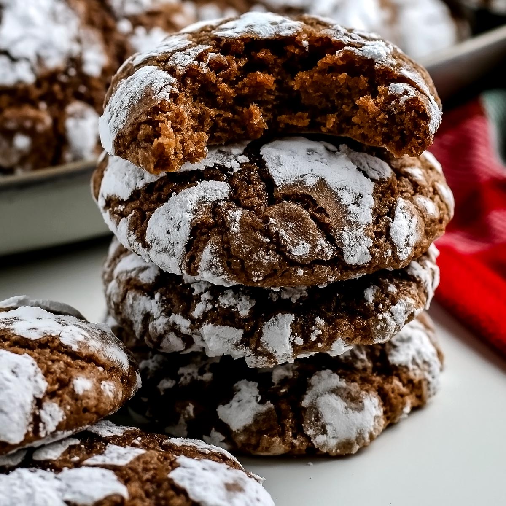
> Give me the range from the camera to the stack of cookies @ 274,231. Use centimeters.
17.3
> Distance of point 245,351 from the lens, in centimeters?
18.1
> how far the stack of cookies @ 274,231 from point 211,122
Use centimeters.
2.4
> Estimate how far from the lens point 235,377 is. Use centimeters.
19.3
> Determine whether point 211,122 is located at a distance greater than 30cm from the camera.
nope
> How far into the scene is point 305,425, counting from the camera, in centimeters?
18.7
